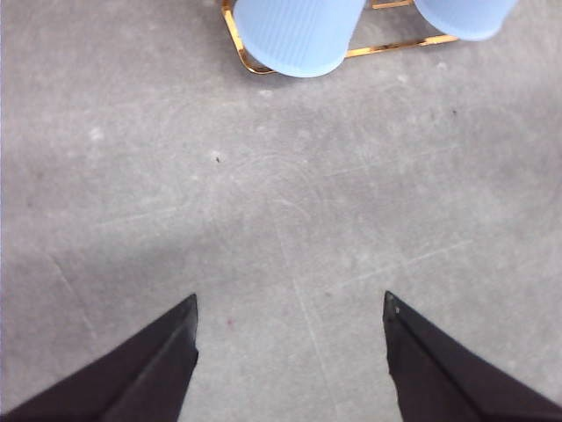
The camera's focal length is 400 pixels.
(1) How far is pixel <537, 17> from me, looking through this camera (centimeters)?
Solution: I'd say 43 centimeters.
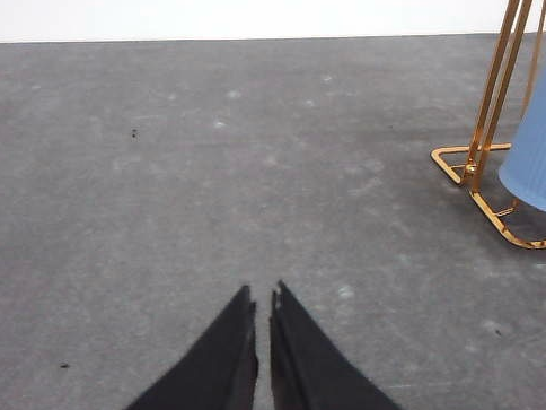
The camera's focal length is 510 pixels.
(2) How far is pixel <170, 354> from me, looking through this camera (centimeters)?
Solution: I'd say 26 centimeters.
